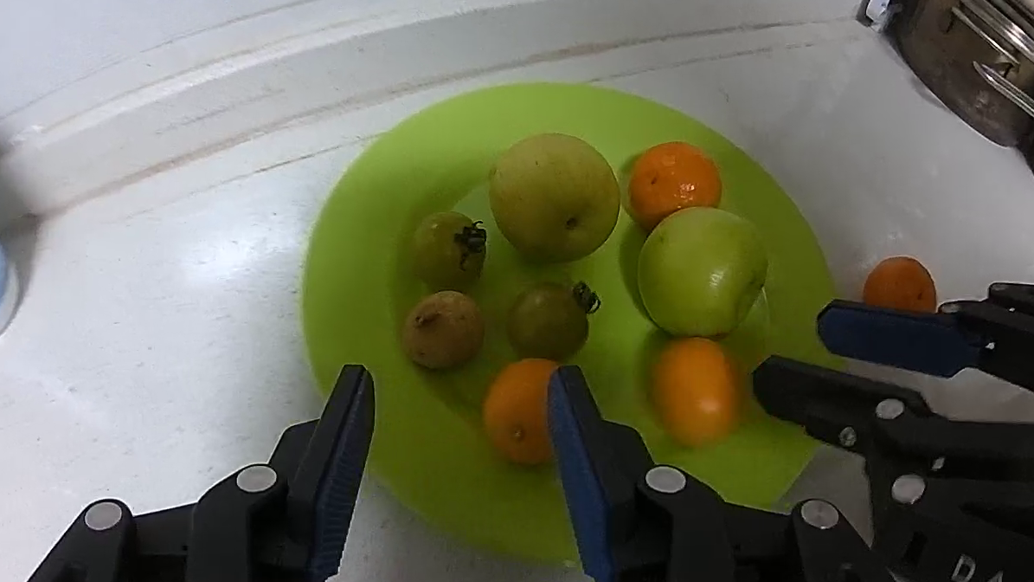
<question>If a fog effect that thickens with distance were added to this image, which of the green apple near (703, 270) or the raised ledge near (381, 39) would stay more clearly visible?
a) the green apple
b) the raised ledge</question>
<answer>a</answer>
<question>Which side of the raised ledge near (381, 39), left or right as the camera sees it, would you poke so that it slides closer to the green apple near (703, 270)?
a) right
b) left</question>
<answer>b</answer>
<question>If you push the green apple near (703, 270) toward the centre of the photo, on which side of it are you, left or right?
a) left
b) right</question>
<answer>b</answer>
